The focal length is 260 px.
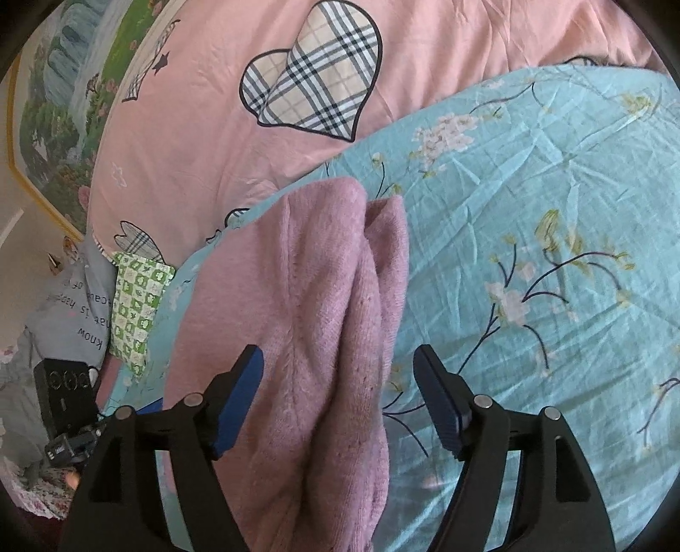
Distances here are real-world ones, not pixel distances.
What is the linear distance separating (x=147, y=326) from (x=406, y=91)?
746 mm

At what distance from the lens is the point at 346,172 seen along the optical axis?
0.877ft

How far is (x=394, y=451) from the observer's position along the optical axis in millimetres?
126

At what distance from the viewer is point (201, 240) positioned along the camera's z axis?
19.11 inches

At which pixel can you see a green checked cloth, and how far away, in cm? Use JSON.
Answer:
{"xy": [138, 310], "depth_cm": 55.4}

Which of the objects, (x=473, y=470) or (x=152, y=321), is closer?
(x=473, y=470)

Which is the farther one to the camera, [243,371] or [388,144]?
[388,144]

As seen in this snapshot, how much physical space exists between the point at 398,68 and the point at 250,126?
20.3cm

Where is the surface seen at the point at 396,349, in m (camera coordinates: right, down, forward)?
(0.038, 0.044, 0.162)

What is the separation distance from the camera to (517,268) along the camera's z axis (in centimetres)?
12.1

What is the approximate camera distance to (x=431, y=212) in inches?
6.97

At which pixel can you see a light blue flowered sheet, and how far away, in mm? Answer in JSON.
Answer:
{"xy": [531, 191], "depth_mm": 128}

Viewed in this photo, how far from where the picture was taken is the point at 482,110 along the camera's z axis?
181 mm

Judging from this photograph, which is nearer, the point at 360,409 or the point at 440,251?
the point at 360,409

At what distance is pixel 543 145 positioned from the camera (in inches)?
5.13

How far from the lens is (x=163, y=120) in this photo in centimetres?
26.8

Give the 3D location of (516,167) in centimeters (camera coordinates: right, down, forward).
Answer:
(12.7, -8.1, 14.1)

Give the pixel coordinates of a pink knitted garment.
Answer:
(298,323)

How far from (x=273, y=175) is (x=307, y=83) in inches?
5.92
